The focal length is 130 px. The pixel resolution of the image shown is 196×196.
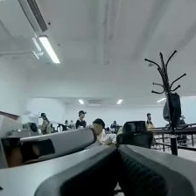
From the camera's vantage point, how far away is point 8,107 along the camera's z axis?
4.124 meters

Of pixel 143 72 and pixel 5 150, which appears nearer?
pixel 5 150

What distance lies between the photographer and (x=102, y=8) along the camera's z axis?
2588 mm

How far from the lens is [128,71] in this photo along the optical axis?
5.092 meters

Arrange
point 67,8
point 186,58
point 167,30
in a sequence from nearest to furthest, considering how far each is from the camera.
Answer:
point 67,8 < point 167,30 < point 186,58

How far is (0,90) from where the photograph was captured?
372.8 cm

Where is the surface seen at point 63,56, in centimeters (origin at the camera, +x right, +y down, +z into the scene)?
(-131.3, -151.6, 473.0)

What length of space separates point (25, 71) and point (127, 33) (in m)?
4.116

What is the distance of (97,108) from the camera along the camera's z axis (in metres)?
5.805

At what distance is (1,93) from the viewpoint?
3.765 meters

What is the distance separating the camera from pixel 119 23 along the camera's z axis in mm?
3264

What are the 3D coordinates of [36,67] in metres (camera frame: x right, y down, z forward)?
(-2.570, -1.184, 5.193)

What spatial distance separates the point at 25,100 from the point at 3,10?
12.165 ft

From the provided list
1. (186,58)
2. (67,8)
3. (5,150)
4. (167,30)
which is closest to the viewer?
(5,150)

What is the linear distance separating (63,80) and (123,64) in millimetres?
2495

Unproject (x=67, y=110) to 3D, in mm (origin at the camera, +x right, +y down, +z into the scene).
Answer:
(-1349, 578, 5953)

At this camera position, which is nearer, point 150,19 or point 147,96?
point 150,19

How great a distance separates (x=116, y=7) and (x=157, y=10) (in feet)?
3.793

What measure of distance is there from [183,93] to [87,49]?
431.6 centimetres

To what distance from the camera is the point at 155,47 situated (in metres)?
4.257

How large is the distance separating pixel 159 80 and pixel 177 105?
14.636 ft

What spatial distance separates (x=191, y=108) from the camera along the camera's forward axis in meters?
5.396

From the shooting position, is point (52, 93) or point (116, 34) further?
point (52, 93)
